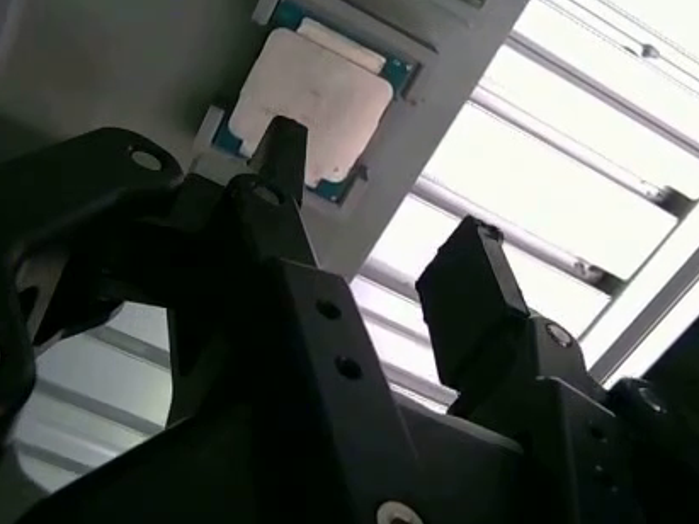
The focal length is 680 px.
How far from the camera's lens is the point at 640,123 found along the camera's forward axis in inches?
9.35

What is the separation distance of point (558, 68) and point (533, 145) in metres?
0.03

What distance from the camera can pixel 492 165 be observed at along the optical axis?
0.797 ft

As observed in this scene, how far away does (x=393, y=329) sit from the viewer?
278 mm

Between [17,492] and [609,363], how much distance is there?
10.46 inches

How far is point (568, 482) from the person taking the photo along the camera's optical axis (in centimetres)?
8.1

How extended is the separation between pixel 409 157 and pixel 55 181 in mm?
157

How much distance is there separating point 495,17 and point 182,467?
185 mm

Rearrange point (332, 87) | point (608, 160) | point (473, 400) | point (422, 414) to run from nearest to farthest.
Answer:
point (422, 414) → point (473, 400) → point (332, 87) → point (608, 160)

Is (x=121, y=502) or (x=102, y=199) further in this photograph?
(x=102, y=199)

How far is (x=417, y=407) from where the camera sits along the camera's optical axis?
0.291 ft

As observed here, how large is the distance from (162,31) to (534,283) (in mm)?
166

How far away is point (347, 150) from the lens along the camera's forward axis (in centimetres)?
21.7

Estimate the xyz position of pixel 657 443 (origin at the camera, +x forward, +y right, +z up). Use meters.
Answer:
(0.104, 0.047, -0.028)

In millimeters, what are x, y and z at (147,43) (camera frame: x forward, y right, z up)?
(213, -65, 71)

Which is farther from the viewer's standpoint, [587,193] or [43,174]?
[587,193]

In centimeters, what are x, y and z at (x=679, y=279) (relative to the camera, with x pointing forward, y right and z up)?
(26.8, 13.0, -0.7)

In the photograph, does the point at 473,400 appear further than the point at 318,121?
No

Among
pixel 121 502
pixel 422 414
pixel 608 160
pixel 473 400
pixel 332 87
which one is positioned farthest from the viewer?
pixel 608 160

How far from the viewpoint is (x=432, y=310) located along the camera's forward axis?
146mm

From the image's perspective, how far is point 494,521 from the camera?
0.08 metres

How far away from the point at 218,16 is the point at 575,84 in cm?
12.2

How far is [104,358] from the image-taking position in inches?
11.06
